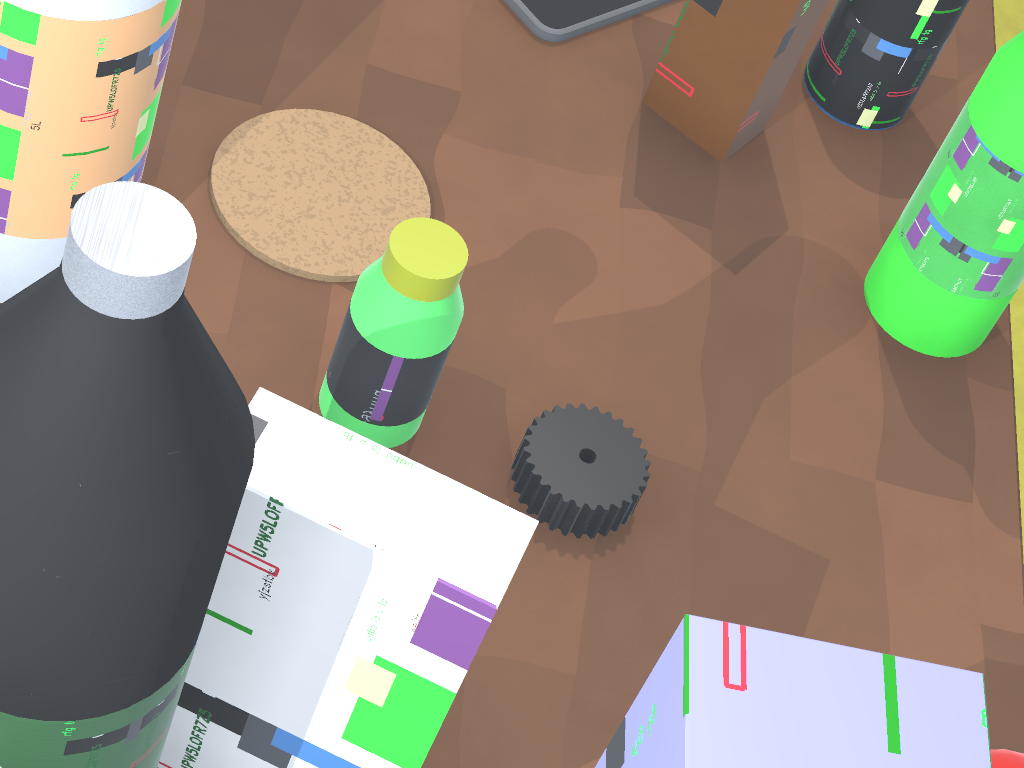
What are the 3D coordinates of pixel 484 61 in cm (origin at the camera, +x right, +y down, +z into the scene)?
(-1.3, -14.7, 111.2)

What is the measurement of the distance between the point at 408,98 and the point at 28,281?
0.714 feet

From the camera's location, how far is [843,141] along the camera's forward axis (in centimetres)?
114.5

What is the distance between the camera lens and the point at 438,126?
107.8 centimetres

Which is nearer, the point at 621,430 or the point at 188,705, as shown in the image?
the point at 188,705

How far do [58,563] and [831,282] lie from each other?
1.790 ft

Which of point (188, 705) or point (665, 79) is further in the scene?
point (665, 79)

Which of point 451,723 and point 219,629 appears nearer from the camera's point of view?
point 219,629

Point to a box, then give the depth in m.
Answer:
[340, 604], 0.738 m

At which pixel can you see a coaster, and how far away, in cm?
[314,192], 102.7 cm

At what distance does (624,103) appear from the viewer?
112.0 centimetres

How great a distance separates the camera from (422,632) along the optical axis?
2.404 feet

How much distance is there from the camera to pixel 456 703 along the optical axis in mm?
894

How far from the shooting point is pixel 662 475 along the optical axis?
3.242 ft

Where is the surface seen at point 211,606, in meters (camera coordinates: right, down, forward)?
(-0.094, 0.070, 0.762)

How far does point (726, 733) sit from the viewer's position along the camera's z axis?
70.7 centimetres

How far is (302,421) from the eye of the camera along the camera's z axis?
0.735 metres

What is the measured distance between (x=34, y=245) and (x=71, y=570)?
0.337 meters

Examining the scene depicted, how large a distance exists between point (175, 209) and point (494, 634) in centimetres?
36.6
